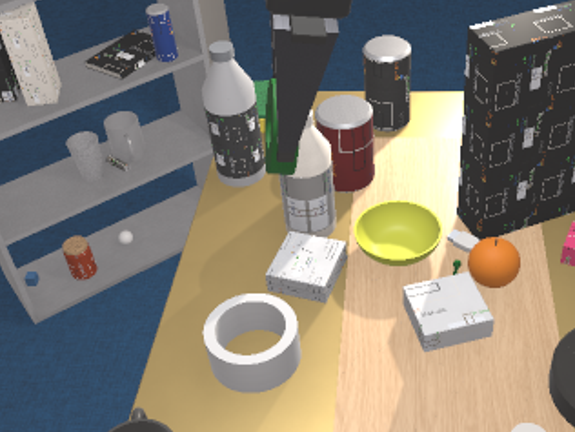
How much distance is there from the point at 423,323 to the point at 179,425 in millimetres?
278

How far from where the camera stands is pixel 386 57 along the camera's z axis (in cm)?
112.8

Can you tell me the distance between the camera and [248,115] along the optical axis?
1.079 meters

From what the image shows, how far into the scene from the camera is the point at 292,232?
102.0 centimetres

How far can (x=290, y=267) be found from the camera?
97.5 cm

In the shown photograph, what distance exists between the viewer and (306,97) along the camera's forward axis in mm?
539

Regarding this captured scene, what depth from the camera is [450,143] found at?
3.847ft

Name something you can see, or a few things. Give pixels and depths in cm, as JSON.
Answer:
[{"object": "bowl", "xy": [397, 232], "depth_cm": 103.7}, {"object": "can", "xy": [388, 81], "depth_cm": 114.8}]

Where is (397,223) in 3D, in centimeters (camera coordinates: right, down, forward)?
(13.9, 0.9, 104.2)

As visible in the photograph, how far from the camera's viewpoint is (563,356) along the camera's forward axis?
82.8cm

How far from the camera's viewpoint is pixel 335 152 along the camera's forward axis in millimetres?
1066

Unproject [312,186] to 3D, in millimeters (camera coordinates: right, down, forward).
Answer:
(30, -34, 990)
